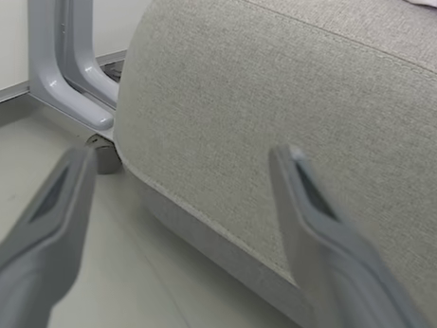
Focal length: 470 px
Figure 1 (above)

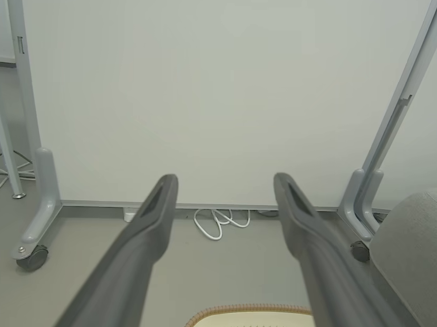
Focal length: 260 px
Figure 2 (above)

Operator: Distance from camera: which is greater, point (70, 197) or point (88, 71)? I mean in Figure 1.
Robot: point (88, 71)
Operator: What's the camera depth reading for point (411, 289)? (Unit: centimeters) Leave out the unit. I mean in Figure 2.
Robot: 51.5
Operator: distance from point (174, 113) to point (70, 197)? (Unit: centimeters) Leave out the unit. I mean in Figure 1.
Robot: 36.2
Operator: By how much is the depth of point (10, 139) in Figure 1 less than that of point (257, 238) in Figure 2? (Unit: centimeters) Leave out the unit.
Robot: 14.6
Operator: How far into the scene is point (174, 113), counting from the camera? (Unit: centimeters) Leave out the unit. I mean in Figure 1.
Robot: 44.2
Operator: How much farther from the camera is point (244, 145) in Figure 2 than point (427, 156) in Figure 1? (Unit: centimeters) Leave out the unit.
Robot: 42.6
